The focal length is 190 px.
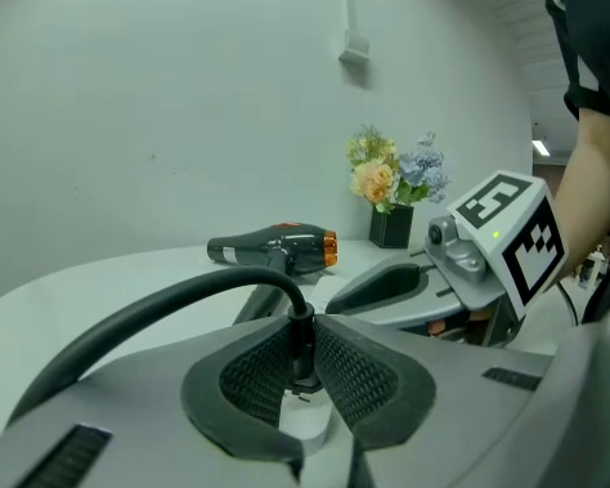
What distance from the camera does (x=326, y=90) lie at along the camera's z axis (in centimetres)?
46.3

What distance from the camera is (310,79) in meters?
0.441

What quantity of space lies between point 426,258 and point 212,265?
1.186 feet

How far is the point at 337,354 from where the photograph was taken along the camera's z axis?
0.291ft

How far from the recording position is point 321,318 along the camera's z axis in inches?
4.24

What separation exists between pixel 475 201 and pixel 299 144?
0.463 metres

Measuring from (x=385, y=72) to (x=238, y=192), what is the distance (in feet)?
2.100

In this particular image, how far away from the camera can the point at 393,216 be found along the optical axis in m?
0.502

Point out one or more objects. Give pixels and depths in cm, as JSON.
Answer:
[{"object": "black hair dryer", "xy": [276, 246], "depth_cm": 30.2}, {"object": "plug", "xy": [299, 339], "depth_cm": 10.9}]

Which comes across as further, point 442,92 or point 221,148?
point 442,92

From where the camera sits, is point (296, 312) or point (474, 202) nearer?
point (296, 312)

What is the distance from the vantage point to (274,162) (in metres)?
0.489

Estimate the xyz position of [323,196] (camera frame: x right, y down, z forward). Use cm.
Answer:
(5.5, -14.0, 55.8)

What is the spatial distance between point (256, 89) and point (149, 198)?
40.7 cm

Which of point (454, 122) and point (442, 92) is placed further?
point (454, 122)

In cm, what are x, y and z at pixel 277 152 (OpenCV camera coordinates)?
(-7.5, -24.5, 48.2)

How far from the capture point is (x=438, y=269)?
14.4cm

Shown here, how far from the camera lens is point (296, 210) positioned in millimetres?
546
